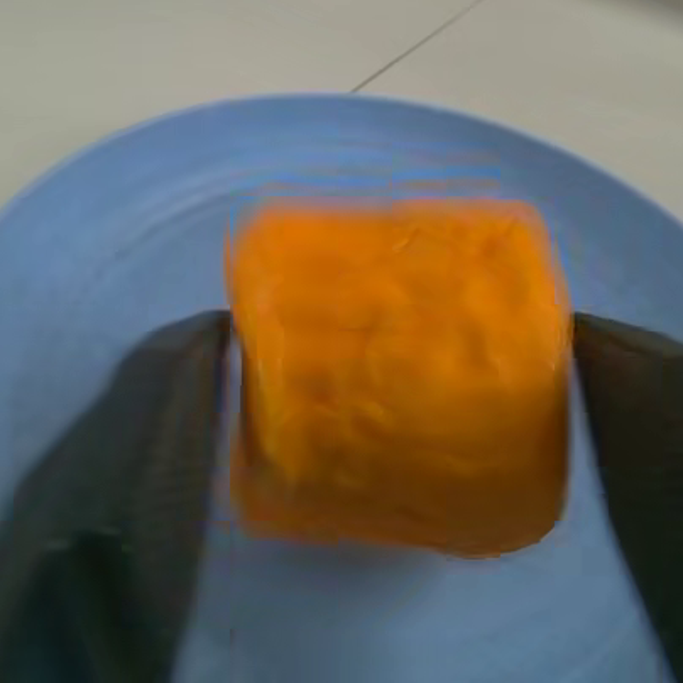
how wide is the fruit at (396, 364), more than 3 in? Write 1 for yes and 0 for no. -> 0
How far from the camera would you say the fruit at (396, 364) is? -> Roughly 8.9 cm.
